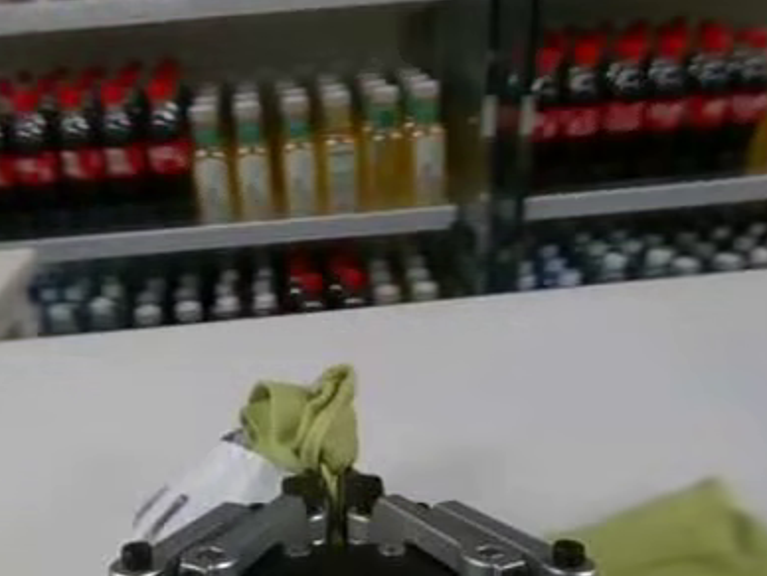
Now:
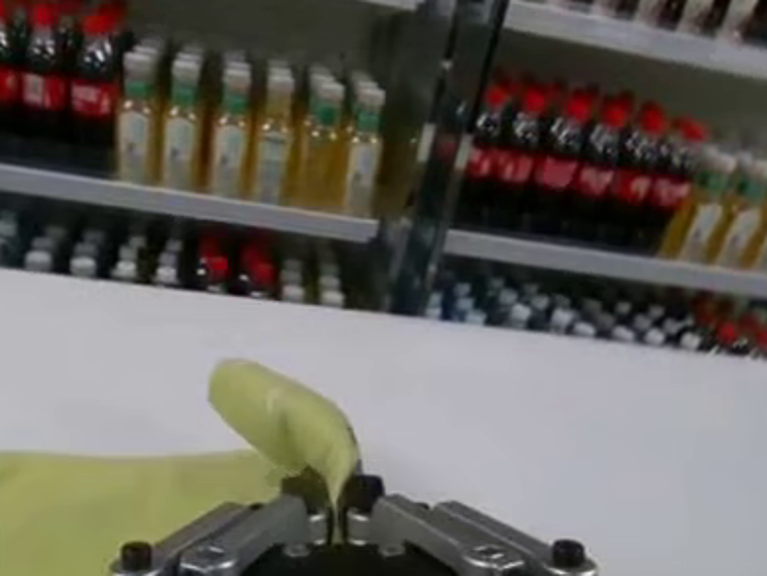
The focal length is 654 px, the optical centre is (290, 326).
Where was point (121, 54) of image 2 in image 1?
[185, 109]
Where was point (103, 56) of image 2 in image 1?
[170, 115]
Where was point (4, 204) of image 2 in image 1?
[105, 269]
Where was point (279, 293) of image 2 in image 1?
[372, 296]
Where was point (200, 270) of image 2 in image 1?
[293, 289]
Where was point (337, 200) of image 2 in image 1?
[411, 195]
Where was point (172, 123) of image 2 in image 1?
[244, 160]
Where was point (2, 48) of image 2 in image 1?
[82, 131]
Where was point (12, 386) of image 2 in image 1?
[195, 428]
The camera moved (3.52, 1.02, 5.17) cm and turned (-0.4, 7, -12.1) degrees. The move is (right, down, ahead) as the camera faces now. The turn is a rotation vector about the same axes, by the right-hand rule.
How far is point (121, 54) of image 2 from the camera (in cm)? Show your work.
In image 1: (185, 109)
Lens distortion: small
Without the rotation = (185, 109) rotated by (0.4, -7, 12.1) degrees = (151, 73)
Disparity in x = 151 - 121 = 30 px
Pixels from centre = 151 - 290 = -139 px
Depth = (focal length * move right - pixels from centre * move ahead) / disparity = (654 * 3.52 - (-139) * 5.17) / 30 = (2302.08 - (-718.63)) / 30 = 3020.71 / 30 = 100.7 cm
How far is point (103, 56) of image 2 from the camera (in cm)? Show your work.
In image 1: (170, 115)
Lens distortion: small
Without the rotation = (170, 115) rotated by (0.4, -7, 12.1) degrees = (135, 75)
Disparity in x = 135 - 103 = 32 px
Pixels from centre = 135 - 290 = -155 px
Depth = (focal length * move right - pixels from centre * move ahead) / disparity = (654 * 3.52 - (-155) * 5.17) / 32 = (2302.08 - (-801.35)) / 32 = 3103.43 / 32 = 97.0 cm
